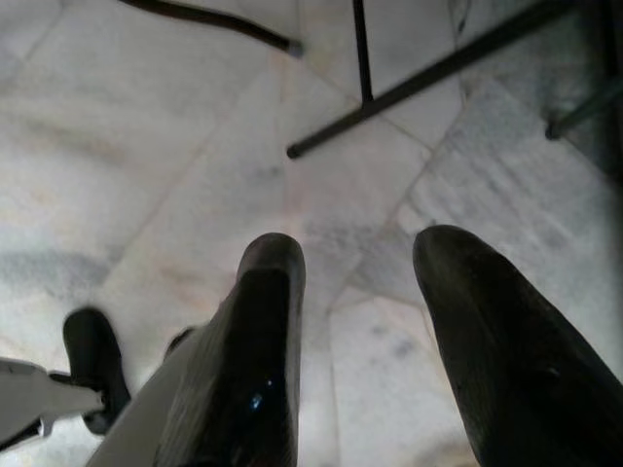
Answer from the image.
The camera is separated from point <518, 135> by 66 centimeters.
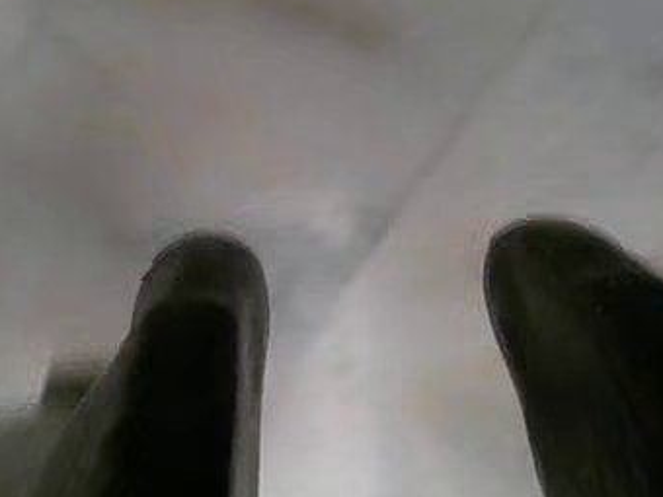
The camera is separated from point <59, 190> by 61 centimeters.
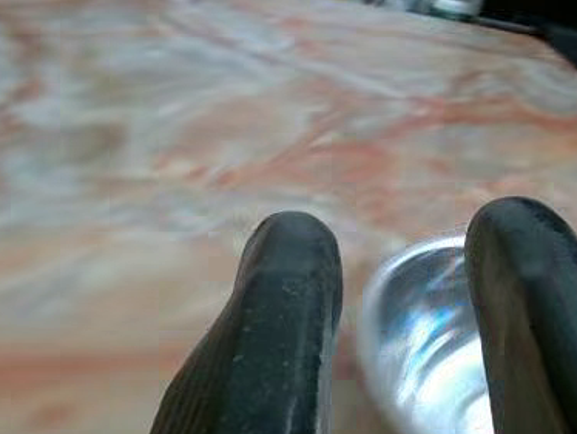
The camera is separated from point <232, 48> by 62 centimeters.
